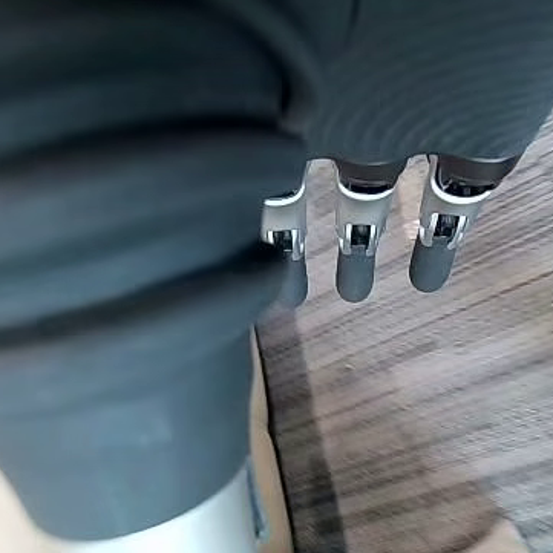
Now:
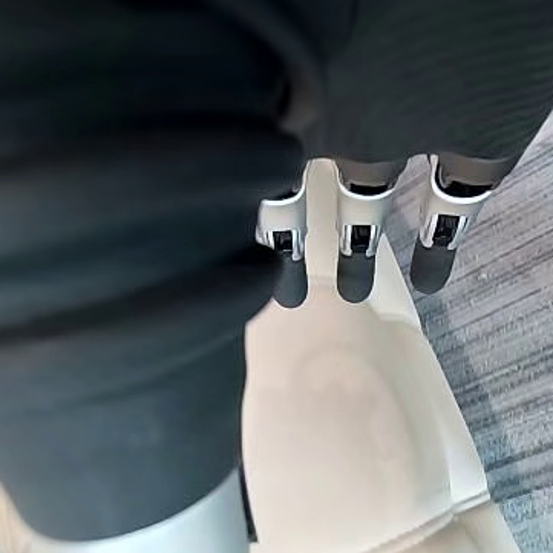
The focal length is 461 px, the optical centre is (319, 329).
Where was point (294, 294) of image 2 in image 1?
on the gripper
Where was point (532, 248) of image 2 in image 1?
[380, 347]
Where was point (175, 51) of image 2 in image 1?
on the gripper
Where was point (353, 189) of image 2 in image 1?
on the gripper
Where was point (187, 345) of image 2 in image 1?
on the gripper
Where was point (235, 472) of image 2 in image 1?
on the gripper
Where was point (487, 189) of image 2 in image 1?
on the gripper
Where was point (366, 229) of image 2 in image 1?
on the gripper
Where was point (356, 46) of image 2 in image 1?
on the gripper
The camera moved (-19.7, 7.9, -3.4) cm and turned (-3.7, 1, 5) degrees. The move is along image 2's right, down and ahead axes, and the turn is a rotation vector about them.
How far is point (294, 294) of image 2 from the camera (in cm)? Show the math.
Match in image 1: it moves with the camera, so can't triangulate
Estimated depth: about 16.4 cm
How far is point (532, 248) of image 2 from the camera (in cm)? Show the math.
Match in image 1: (380, 347)
Lens distortion: small
Corrected for the turn = (380, 347) rotated by (3.7, -1, -5) degrees = (372, 312)
Shift in x = 372 - 532 = -160 px
Pixels from centre = 372 - 319 = 53 px
Depth = (focal length * move right - pixels from centre * move ahead) / shift = (461 * (-19.7) - 53 * (-3.4)) / (-160) = (-9081.7 - (-180.2)) / (-160) = -8901.5 / (-160) = 55.6 cm
